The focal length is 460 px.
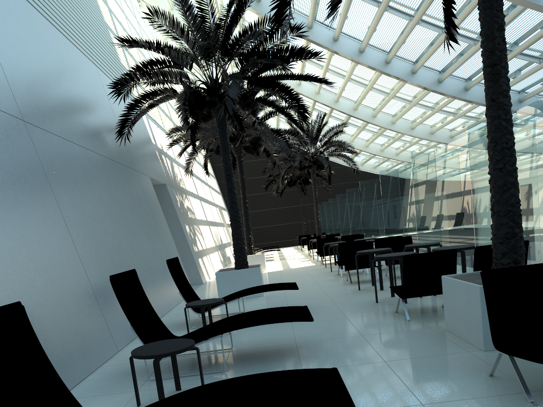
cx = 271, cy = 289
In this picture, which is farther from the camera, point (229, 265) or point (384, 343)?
point (229, 265)

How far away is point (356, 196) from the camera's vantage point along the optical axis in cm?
1825

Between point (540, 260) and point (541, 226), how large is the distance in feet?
1.53

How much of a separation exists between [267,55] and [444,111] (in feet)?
39.1

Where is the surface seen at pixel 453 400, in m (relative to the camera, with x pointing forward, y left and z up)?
(3.43, -1.35, -0.83)

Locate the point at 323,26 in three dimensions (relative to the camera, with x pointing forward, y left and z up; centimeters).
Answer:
(1563, -177, 889)

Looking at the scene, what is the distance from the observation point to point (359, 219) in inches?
723

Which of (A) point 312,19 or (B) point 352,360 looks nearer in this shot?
(B) point 352,360

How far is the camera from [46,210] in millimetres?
5772

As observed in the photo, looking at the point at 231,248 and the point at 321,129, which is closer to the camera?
the point at 321,129

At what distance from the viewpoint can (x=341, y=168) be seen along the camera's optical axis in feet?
113

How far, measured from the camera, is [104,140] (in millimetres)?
9295

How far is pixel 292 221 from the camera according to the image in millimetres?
34934

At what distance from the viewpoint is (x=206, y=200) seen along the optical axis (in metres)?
23.1

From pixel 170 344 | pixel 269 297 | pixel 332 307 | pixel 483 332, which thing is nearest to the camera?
pixel 170 344

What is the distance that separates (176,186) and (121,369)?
11.5 metres

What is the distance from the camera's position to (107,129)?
9851 millimetres

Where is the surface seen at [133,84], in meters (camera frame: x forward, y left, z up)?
(9.86, 2.94, 4.37)

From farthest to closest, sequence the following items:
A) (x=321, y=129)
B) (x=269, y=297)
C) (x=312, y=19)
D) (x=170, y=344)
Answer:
(x=321, y=129), (x=312, y=19), (x=269, y=297), (x=170, y=344)

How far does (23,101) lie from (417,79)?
13477mm

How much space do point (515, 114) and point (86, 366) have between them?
6.65 meters

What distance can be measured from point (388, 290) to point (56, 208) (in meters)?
5.91

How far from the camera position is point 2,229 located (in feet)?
15.4
